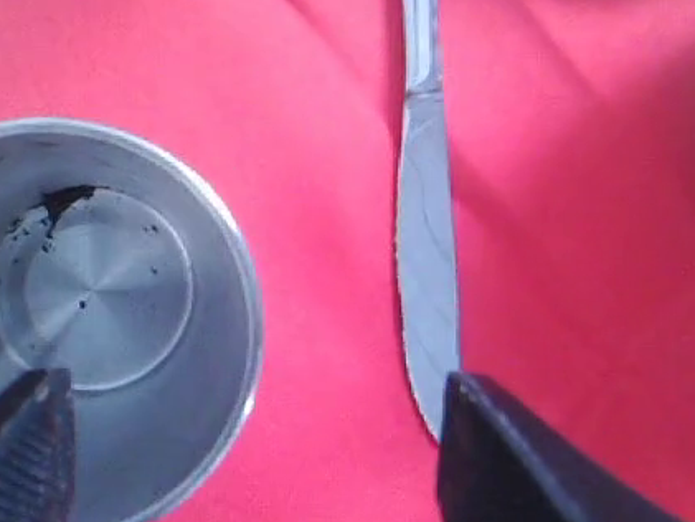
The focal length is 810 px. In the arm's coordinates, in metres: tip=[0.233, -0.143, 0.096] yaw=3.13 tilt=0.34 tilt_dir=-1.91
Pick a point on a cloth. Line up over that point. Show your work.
Cloth: at (198, 2)
Going straight down, the gripper lands at: (245, 379)
Offset right in the image ≈ -0.005 m
Offset up in the image ≈ 0.087 m
Image right, in the arm's axes = (cos(yaw), sin(yaw)) = (cos(3.13), sin(3.13)) = (-1.000, 0.012)
Image up, in the arm's axes = (-sin(yaw), cos(yaw)) = (-0.012, -1.000)
Move = offset right × image right + offset up × image up = -0.005 × (-1.000, 0.012) + 0.087 × (-0.012, -1.000) = (0.004, -0.087) m
Target = tip + move = (0.233, -0.143) + (0.004, -0.087) = (0.237, -0.230) m
Distance to move = √(0.004² + (-0.087)²) = 0.087 m
Lined up before moving (within 0.02 m)? 0.087 ≥ 0.02, so no
